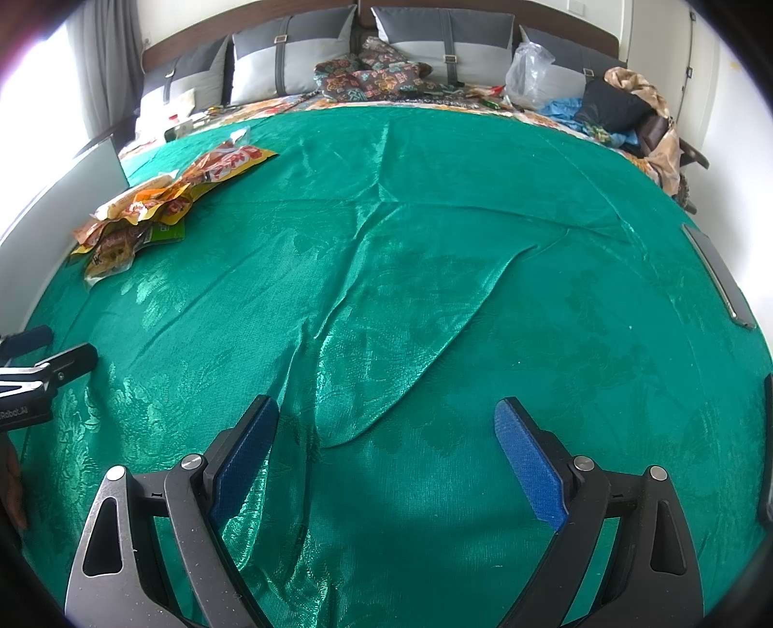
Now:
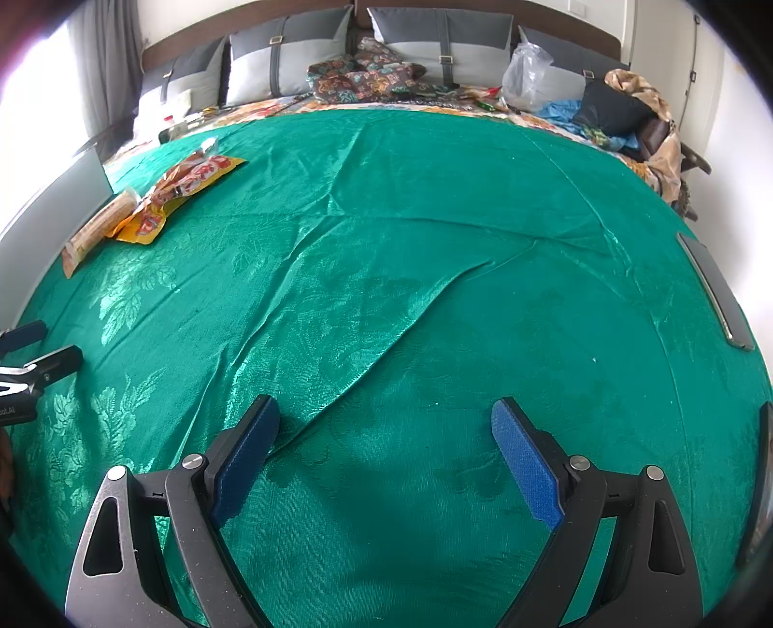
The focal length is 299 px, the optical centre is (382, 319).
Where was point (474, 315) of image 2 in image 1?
[533, 290]
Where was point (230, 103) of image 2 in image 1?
[234, 102]
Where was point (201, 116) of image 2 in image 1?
[206, 115]
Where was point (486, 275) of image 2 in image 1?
[535, 256]
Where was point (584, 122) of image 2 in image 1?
[586, 119]
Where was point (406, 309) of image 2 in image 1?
[477, 284]
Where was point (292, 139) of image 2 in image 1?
[320, 132]
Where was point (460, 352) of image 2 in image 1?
[529, 320]
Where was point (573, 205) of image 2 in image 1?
[592, 198]
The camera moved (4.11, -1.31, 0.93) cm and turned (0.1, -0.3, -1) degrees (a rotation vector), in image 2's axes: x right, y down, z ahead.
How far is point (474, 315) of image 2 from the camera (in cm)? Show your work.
Same point in image 1: (533, 290)
Lens distortion: too large to triangulate
Depth ~ 14.5 cm
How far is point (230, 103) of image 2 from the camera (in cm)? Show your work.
Same point in image 1: (234, 102)
Lens distortion: too large to triangulate
Depth ~ 92.7 cm
